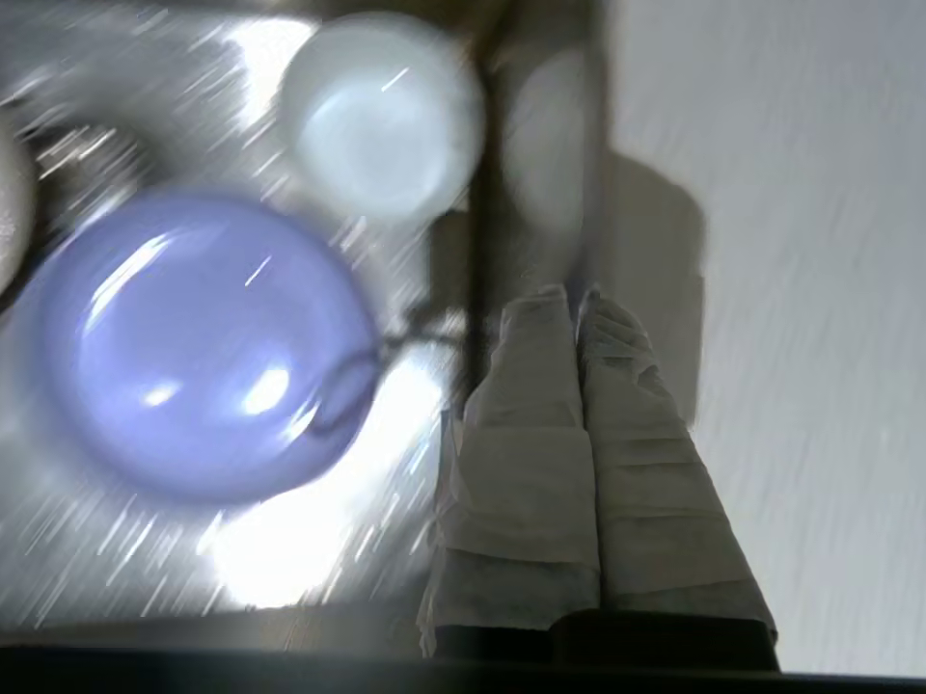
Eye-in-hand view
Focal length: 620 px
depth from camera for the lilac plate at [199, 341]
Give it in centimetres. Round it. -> ~39 centimetres
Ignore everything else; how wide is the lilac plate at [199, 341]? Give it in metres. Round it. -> ~0.20 metres
